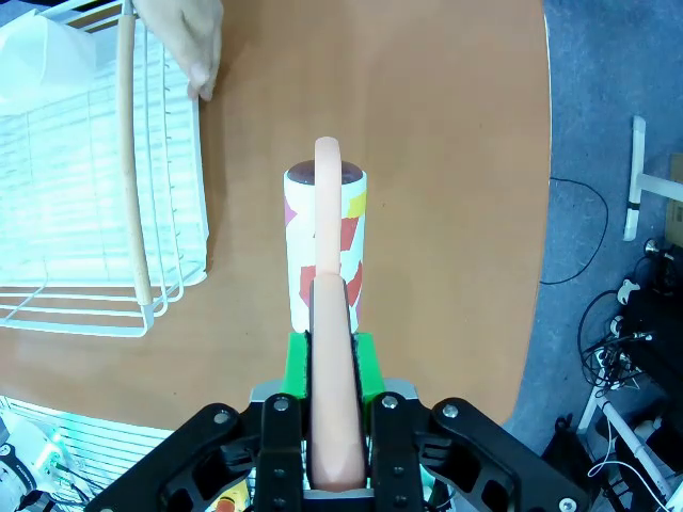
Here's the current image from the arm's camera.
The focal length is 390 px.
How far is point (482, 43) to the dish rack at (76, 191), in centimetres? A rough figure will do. Around 51 cm
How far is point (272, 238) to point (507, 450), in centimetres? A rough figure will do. Around 36 cm
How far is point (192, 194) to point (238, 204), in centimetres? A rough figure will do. Around 6 cm
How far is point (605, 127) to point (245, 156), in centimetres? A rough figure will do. Around 132 cm
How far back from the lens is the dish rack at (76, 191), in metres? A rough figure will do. Around 0.40 m
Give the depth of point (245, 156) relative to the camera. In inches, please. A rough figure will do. Around 15 in
